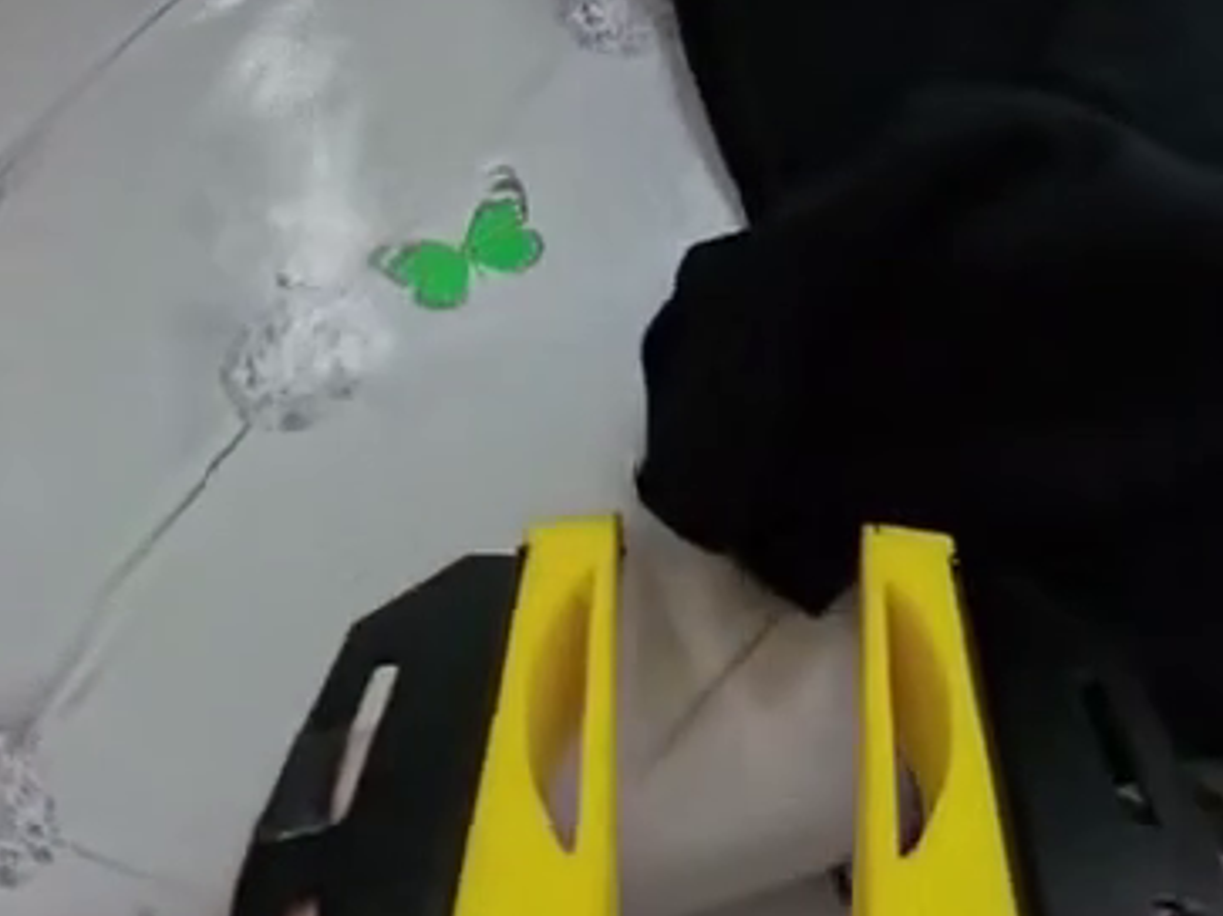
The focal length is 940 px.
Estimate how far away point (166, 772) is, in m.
0.169
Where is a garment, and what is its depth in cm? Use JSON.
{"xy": [1211, 116], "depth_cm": 20.7}
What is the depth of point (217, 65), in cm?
20.4
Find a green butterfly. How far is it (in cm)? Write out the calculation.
Location: (503, 237)
Endpoints: (407, 294), (528, 208)
Apparent size = √((528 - 407)² + (294 - 208)²) = 148 px
True size ≈ 3.3 cm
Distance from the camera = focal length × true size / apparent size = 940 × 3.3 / 148 = 21.0 cm
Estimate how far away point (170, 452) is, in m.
0.181
